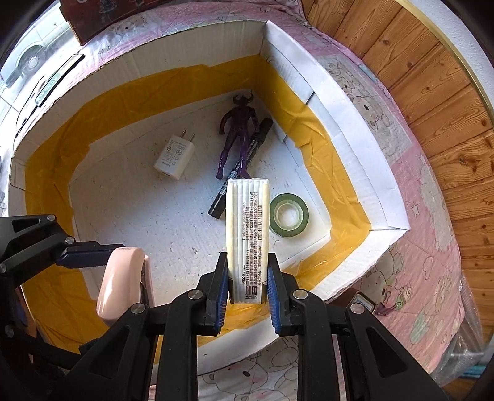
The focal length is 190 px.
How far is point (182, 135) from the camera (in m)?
0.210
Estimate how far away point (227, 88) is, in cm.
20.0
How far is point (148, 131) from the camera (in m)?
0.205
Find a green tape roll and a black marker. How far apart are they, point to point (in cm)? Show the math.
Green tape roll: at (280, 206), depth ≈ 20.7 cm
Black marker: at (216, 209), depth ≈ 19.3 cm
Gap across the image ≈ 6.8 cm
Depth gap = 20.7 - 19.3 = 1.4 cm
Total distance = √(gap across the image² + depth gap²) = √(6.8² + 1.4²) = 6.9 cm
